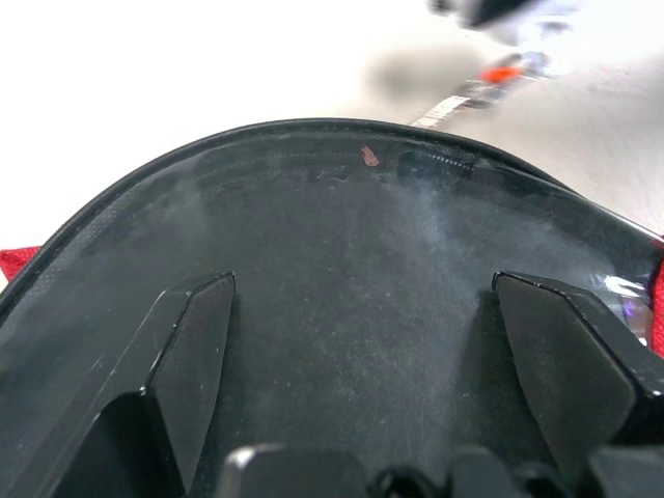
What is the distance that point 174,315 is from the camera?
7.2cm

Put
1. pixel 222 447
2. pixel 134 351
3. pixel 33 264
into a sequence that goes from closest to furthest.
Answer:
pixel 134 351 → pixel 222 447 → pixel 33 264

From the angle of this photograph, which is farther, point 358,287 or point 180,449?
point 358,287

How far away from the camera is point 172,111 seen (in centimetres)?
17.2

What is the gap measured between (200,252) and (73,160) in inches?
3.24

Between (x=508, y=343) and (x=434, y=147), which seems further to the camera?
(x=434, y=147)

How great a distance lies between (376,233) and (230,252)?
0.134ft

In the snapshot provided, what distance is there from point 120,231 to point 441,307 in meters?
0.091

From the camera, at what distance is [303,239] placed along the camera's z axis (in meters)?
0.116

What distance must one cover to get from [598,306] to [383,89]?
0.132 m

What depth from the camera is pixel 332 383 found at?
0.094 m

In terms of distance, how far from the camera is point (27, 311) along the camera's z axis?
102mm

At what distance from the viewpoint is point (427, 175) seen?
12.3 cm

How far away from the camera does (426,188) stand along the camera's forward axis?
12.3cm

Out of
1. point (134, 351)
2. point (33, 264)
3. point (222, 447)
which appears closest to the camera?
point (134, 351)

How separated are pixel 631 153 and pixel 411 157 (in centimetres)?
9.6

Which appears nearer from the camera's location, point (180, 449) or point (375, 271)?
point (180, 449)

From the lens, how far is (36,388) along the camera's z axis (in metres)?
0.093

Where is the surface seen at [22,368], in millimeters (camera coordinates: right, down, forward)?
(-73, 28, 95)

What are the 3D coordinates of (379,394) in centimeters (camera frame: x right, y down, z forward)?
(1.0, 3.2, 9.3)

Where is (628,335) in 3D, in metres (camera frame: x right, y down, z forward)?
(0.047, 0.014, 0.066)

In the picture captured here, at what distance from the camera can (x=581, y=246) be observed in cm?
11.0

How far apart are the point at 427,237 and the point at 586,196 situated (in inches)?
2.76
